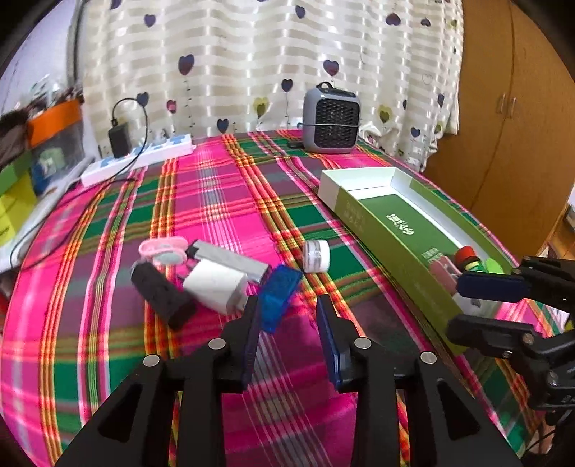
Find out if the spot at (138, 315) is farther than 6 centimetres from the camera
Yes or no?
Yes.
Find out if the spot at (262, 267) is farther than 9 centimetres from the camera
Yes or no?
Yes.
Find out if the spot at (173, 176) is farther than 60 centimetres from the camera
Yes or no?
No.
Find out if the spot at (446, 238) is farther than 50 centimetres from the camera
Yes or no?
No.
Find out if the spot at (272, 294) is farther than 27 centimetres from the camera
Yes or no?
No.
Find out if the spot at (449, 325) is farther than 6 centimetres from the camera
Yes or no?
Yes.
